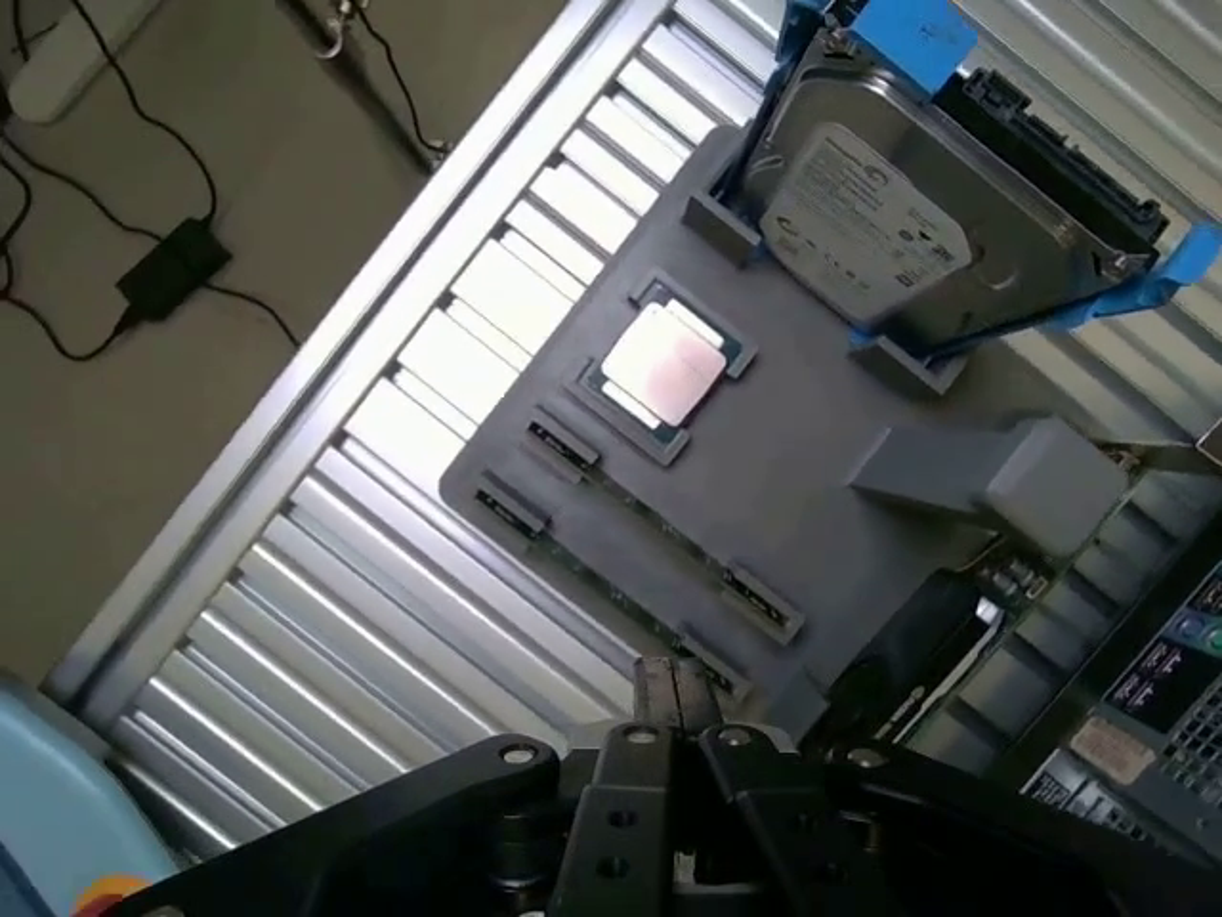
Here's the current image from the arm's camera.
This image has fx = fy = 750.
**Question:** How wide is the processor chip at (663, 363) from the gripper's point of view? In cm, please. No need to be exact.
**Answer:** 4 cm

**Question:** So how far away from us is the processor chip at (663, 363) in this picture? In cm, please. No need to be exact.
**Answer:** 32 cm

